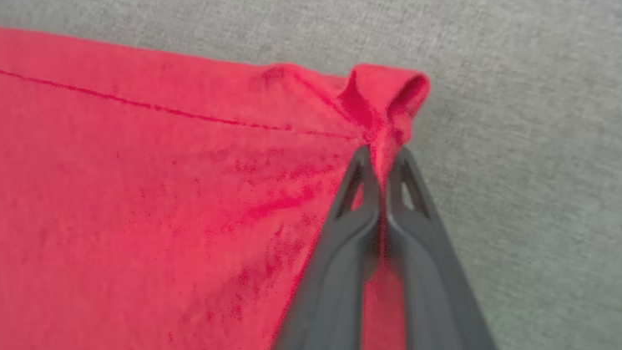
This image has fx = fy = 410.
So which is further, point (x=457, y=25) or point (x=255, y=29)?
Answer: Point (x=255, y=29).
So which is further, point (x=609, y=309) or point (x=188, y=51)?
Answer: Point (x=188, y=51).
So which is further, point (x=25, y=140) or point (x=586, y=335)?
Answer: Point (x=25, y=140).
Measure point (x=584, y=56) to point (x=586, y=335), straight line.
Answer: 0.098 meters.
